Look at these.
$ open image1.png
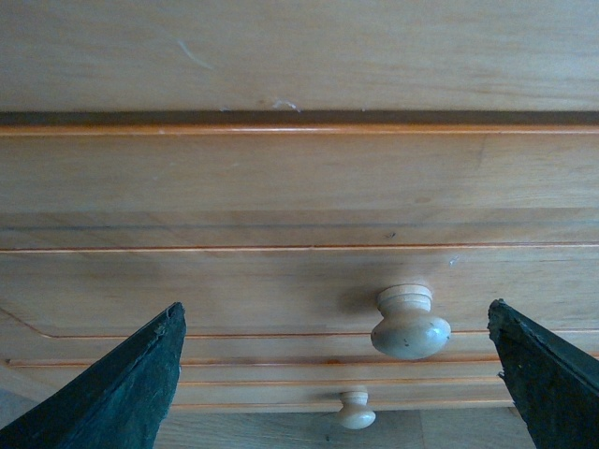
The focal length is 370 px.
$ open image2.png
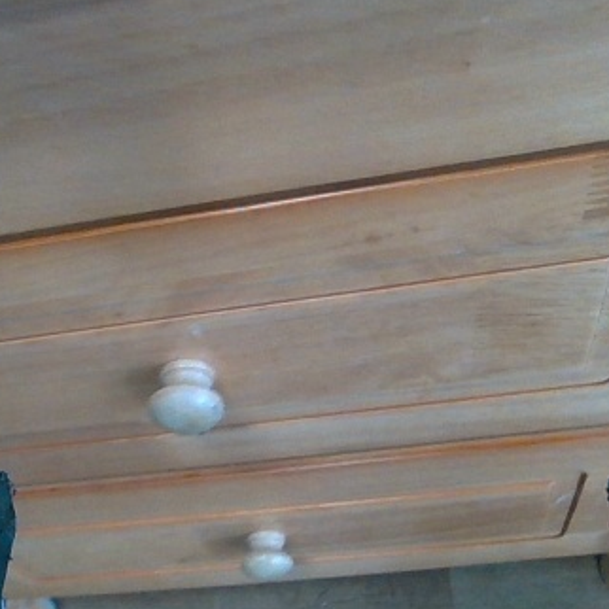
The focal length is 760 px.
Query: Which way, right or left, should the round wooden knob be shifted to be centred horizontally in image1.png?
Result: left
